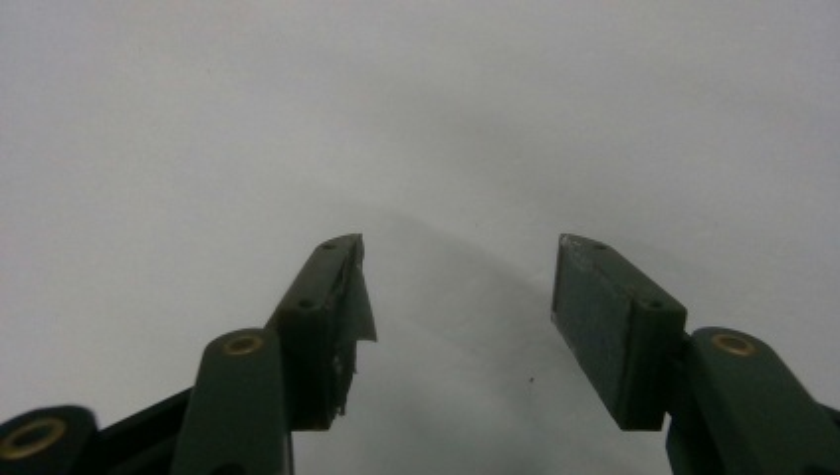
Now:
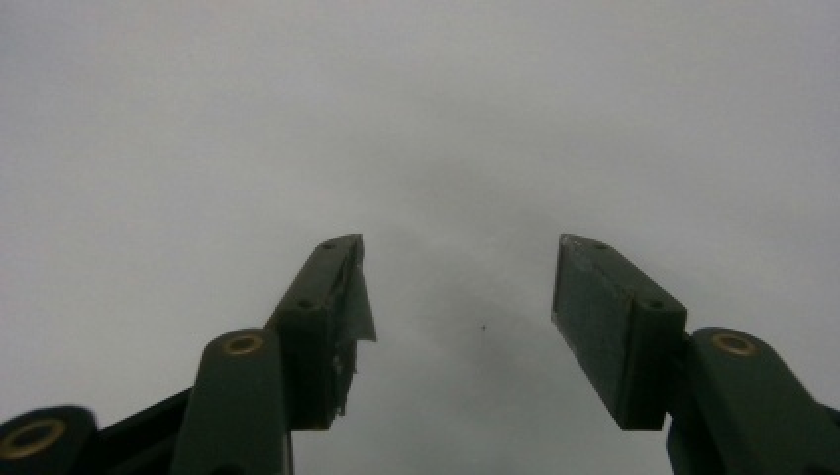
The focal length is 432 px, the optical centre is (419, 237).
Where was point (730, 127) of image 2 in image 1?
[833, 139]
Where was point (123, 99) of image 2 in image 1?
[148, 128]
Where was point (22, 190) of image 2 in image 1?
[57, 228]
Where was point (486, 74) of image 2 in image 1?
[532, 84]
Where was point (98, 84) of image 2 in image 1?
[123, 112]
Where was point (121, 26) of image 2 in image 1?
[143, 47]
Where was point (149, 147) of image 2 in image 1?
[174, 180]
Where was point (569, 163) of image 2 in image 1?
[629, 189]
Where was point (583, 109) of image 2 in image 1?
[646, 124]
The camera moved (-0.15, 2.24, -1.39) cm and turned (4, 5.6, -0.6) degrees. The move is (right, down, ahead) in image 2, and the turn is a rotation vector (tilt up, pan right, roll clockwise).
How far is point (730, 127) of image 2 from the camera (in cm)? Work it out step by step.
Same point in image 1: (833, 139)
Lens distortion: small
Without the rotation = (833, 139) rotated by (-4, -5.6, 0.6) degrees = (755, 181)
Shift in y = 181 - 127 = 54 px
Pixels from centre = 181 - 237 = -56 px
Depth = (focal length * move down - pixels from centre * move ahead) / shift = (432 * 2.24 - (-56) * (-1.39)) / 54 = (967.68 - 77.84) / 54 = 889.84 / 54 = 16.5 cm
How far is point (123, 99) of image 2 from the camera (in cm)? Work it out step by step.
Same point in image 1: (148, 128)
Lens distortion: small
Without the rotation = (148, 128) rotated by (-4, -5.6, 0.6) degrees = (91, 150)
Shift in y = 150 - 99 = 51 px
Pixels from centre = 150 - 237 = -87 px
Depth = (focal length * move down - pixels from centre * move ahead) / shift = (432 * 2.24 - (-87) * (-1.39)) / 51 = (967.68 - 120.93) / 51 = 846.75 / 51 = 16.6 cm
